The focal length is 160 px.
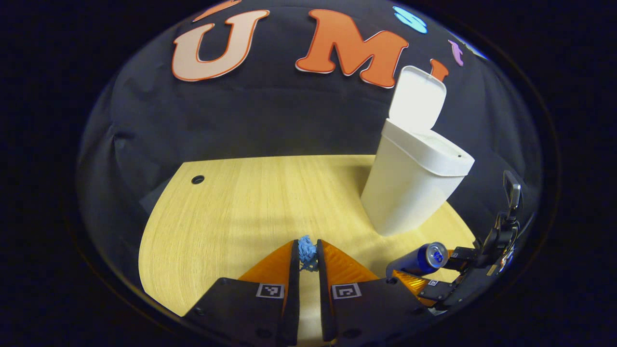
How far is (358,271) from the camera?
0.08 meters

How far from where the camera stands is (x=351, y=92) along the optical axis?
397mm

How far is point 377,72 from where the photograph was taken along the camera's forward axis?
326 mm

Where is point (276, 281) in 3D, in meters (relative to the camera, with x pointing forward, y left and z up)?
(0.069, 0.019, -0.070)

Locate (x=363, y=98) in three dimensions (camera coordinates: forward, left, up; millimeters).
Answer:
(401, -171, 272)

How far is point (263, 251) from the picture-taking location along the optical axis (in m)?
0.26

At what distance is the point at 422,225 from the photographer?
1.127ft

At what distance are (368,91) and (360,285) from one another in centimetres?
50.9

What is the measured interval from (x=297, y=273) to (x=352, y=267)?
0.120 ft

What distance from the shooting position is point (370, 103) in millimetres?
412

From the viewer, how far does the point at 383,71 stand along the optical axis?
0.32 meters

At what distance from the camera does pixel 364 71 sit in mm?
334

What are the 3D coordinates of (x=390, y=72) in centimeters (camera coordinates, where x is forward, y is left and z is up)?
(31.2, -24.6, 35.1)

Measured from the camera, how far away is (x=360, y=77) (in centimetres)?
35.6
